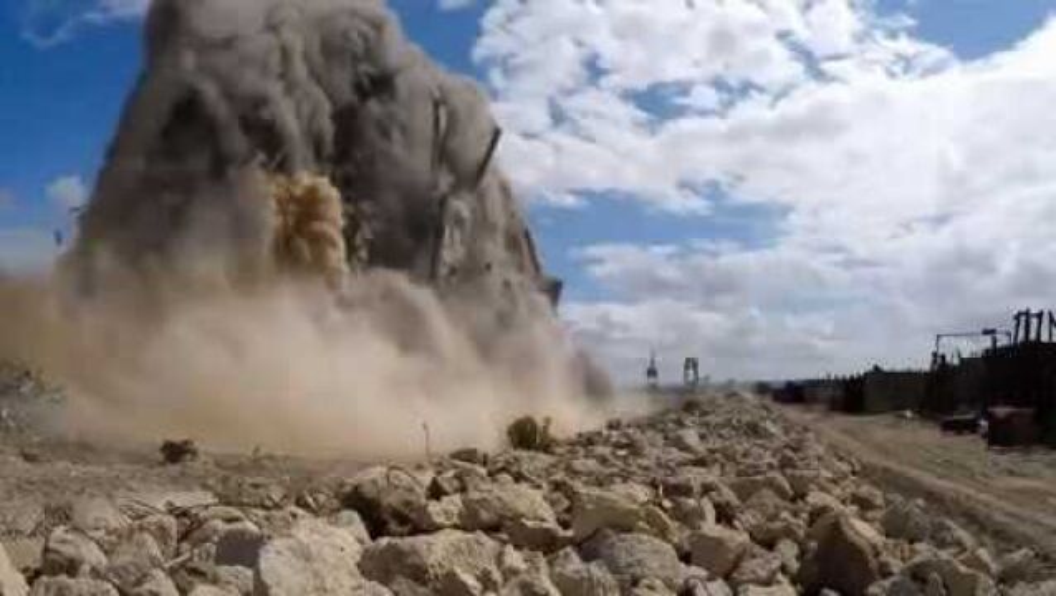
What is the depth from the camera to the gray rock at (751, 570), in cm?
824.2
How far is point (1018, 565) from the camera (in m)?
9.805
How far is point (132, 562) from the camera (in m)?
6.234
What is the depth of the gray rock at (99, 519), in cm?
763.3
